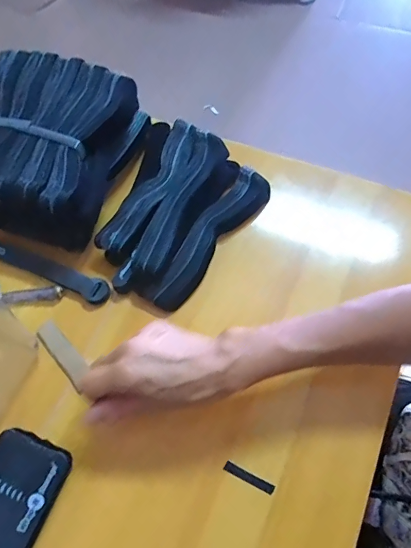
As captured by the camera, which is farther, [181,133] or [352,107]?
[352,107]

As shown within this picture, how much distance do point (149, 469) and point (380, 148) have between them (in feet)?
5.07

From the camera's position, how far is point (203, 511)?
0.37m

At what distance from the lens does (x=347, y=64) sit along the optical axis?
141.1 cm

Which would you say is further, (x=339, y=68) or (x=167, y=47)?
(x=167, y=47)

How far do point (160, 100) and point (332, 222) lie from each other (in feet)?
4.87

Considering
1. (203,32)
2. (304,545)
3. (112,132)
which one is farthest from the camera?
(203,32)

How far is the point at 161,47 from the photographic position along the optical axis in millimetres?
1653

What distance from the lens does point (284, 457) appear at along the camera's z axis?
36.9cm

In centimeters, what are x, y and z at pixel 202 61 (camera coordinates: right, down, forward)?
(-1.4, -85.9, 164.6)

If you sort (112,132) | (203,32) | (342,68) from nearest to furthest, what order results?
(112,132) → (342,68) → (203,32)

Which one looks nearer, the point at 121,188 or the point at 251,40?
the point at 121,188

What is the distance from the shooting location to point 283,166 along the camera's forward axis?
1.688ft

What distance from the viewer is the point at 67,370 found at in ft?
1.37

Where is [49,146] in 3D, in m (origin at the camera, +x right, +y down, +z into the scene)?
(-0.167, -0.136, 0.435)

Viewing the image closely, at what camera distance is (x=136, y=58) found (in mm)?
1628

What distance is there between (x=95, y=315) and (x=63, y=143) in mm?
188

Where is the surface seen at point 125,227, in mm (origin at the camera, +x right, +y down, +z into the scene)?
(-87, -51, 445)

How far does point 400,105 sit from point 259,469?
56.30 inches

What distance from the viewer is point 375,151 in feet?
5.21

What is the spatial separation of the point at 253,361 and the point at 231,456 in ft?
0.38

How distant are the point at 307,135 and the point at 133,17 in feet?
2.64

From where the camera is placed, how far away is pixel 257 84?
5.453ft
